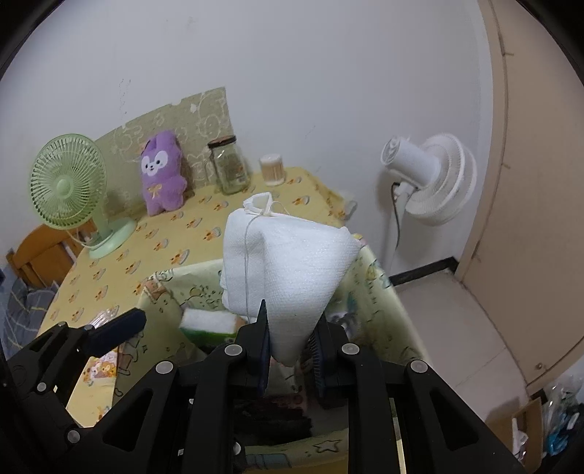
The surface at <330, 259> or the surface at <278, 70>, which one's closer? surface at <330, 259>
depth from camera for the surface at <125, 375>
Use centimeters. 10.5
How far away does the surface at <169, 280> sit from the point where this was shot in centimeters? 17.8
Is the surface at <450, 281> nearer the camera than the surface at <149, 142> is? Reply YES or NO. NO
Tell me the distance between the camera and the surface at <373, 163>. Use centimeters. 66.2
